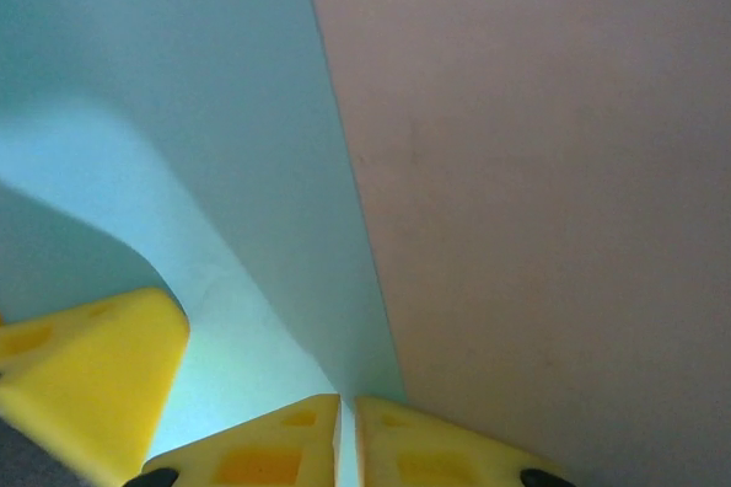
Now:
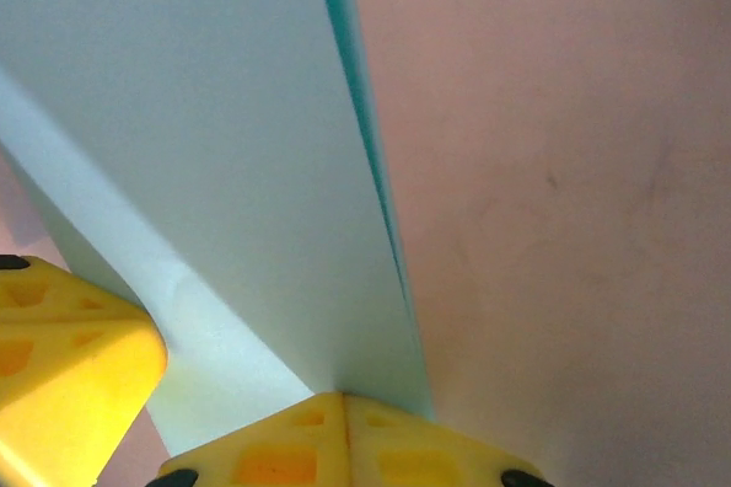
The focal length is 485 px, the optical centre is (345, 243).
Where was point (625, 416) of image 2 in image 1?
[476, 346]
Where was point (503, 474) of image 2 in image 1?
on the gripper
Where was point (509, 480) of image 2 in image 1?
on the gripper
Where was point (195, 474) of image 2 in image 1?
on the gripper
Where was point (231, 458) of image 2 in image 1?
on the gripper
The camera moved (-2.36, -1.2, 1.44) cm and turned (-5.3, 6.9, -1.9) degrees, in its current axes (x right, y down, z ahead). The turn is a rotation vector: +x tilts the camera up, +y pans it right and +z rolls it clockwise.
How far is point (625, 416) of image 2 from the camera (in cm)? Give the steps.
In image 1: (476, 346)
Lens distortion: small
With the camera's turn undone = (476, 346) rotated by (5.3, -6.9, 1.9) degrees = (411, 301)
Shift in x = 411 − 625 = -214 px
Pixels from centre = 411 − 345 = 66 px
Depth = (focal length × move right − pixels from centre × move ahead) ÷ shift = (485 × (-2.36) − 66 × 1.44) ÷ (-214) = (-1144.6 − 95.04) ÷ (-214) = -1239.64 ÷ (-214) = 5.8 cm
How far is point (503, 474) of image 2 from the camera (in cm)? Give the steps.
In image 1: it moves with the camera, so can't triangulate
Depth ≈ 6.3 cm
